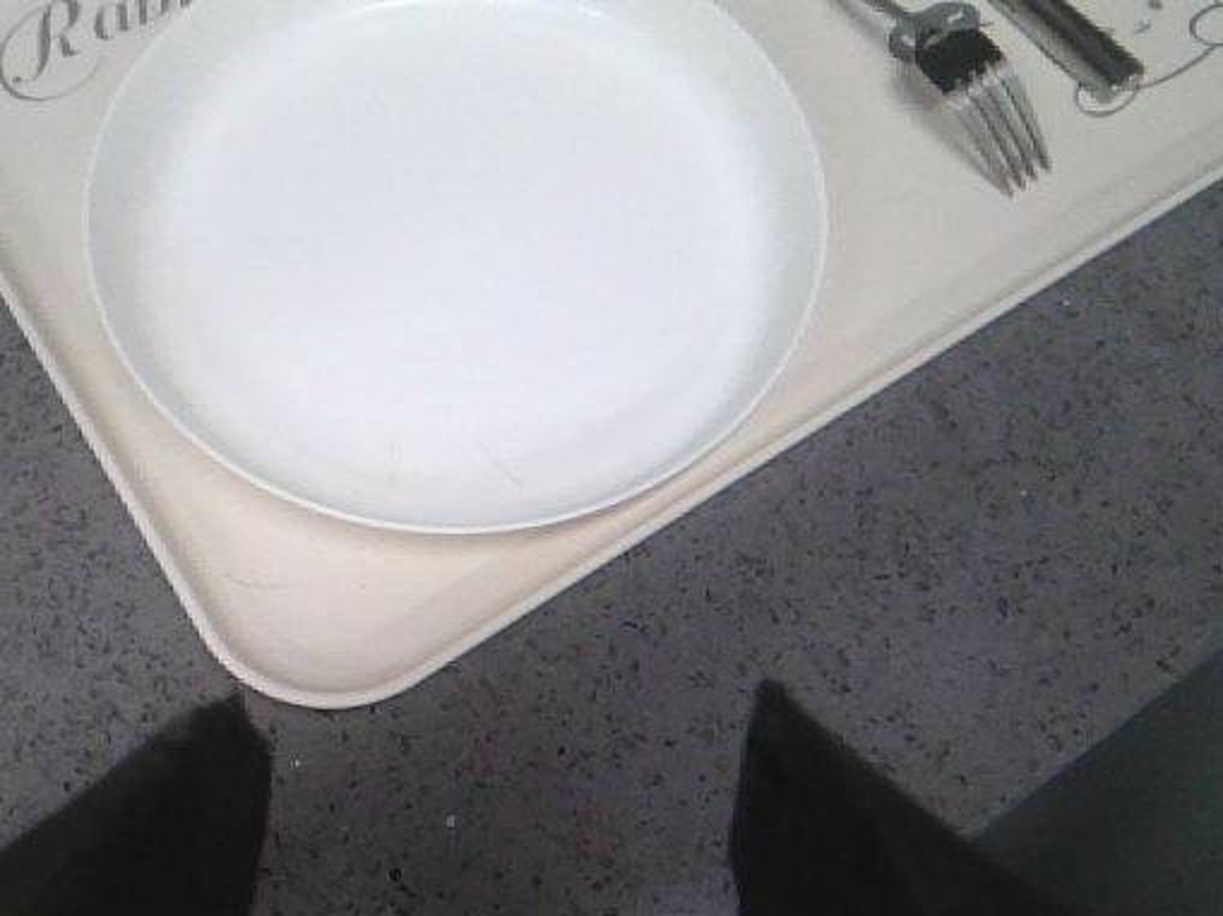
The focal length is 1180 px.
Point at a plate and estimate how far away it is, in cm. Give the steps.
Pixel: (455, 265)
Edges: (90, 266), (820, 266)
Size in the image = 820 - 90 = 730 px
Actual size ~ 18.2 cm
Depth = focal length * actual size / size in the image = 1180 * 18.2 / 730 = 29.4 cm
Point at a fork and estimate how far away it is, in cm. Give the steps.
Pixel: (940, 37)
Edges: (944, 95), (1001, 50)
Size in the image = sqrt((1001 - 944)**2 + (95 - 50)**2) = 73 px
Actual size ~ 2.1 cm
Depth = focal length * actual size / size in the image = 1180 * 2.1 / 73 = 33.9 cm
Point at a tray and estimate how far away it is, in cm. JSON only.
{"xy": [325, 614], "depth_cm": 27.5}
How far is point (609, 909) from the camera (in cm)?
25.2
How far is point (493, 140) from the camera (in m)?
0.33
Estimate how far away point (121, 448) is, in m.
0.29
